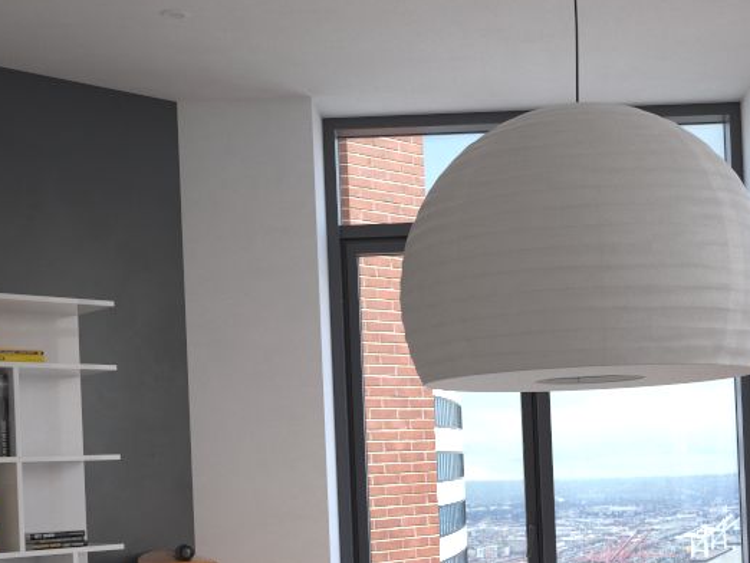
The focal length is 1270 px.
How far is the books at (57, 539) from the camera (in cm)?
488.2
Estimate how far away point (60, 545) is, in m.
4.870
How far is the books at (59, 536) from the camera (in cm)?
489.5
